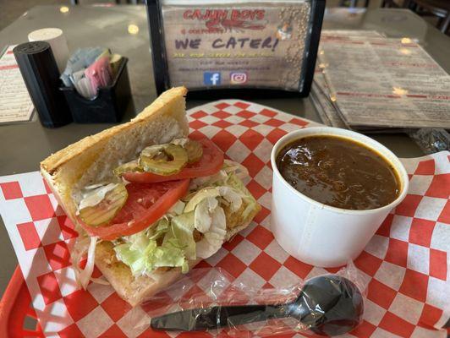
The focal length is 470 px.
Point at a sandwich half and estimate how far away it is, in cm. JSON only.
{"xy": [149, 198], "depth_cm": 34.0}
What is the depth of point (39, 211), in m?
0.351
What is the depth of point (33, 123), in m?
0.468
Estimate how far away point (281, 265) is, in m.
0.354
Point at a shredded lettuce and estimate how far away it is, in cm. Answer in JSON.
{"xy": [190, 221], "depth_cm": 34.0}
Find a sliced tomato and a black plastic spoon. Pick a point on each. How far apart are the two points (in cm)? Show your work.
Sliced tomato: pixel (141, 208), depth ≈ 33.4 cm
Black plastic spoon: pixel (308, 308), depth ≈ 31.0 cm
Offset across the image ≈ 13.0 cm
Depth offset = 33.4 − 31.0 = 2.4 cm
Total distance = √(offset across the image² + depth offset²) = √(13.0² + 2.4²) = 13.2 cm
